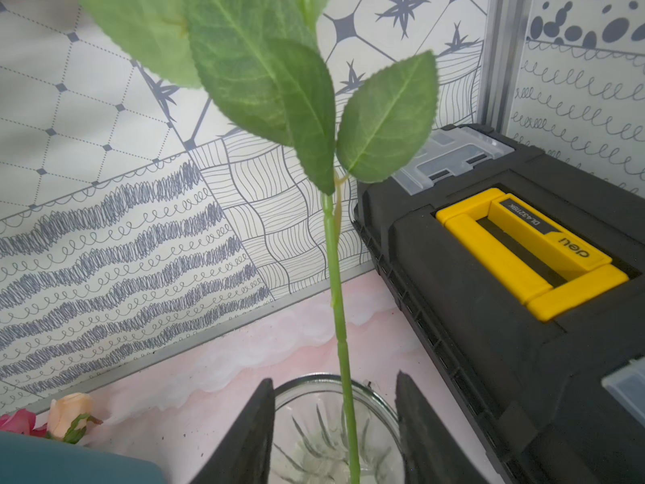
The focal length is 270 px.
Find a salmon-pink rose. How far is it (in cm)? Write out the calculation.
Location: (70, 407)
Endpoints: (62, 397), (79, 438)
Size in the image = √((79 − 62)² + (438 − 397)²) = 44 px
True size ≈ 5.5 cm
Depth = focal length × true size ÷ size in the image = 270 × 5.5 ÷ 44 = 33.8 cm
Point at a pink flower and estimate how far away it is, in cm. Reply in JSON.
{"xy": [19, 424], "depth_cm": 32.7}
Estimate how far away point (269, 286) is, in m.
0.463
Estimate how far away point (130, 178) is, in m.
0.307
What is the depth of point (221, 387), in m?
0.382
